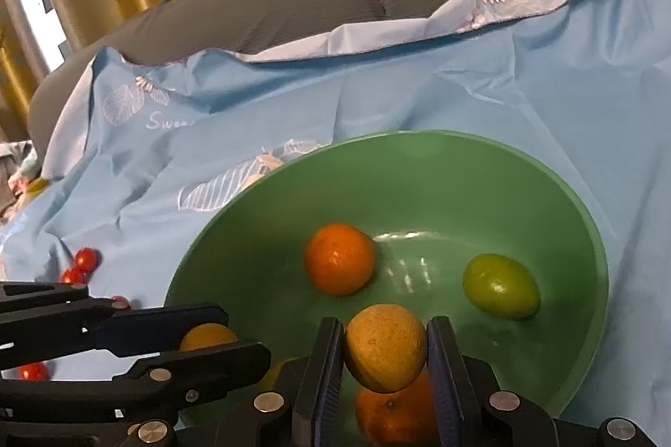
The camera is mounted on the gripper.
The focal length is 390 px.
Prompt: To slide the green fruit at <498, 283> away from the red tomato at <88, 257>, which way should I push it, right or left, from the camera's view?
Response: right

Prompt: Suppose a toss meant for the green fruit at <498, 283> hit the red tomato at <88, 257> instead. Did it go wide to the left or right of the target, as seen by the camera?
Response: left

